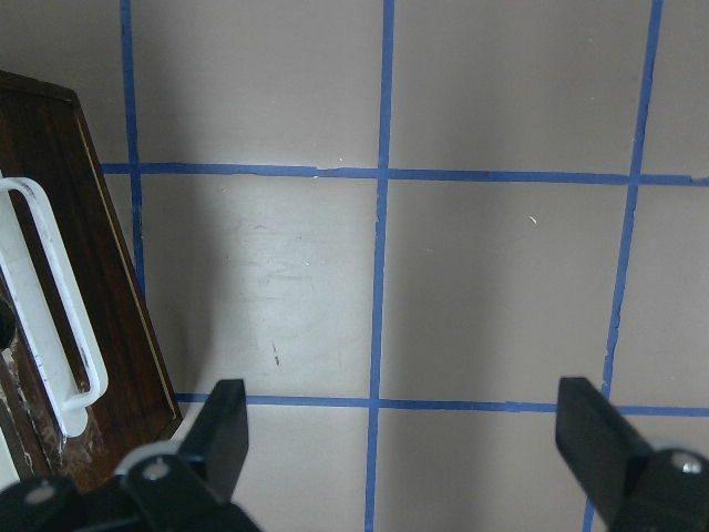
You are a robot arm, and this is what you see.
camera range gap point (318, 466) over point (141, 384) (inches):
3.2
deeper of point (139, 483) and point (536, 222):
point (536, 222)
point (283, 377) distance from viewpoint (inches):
21.2
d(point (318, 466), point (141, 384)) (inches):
8.1
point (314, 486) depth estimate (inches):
22.3
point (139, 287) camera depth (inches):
20.2
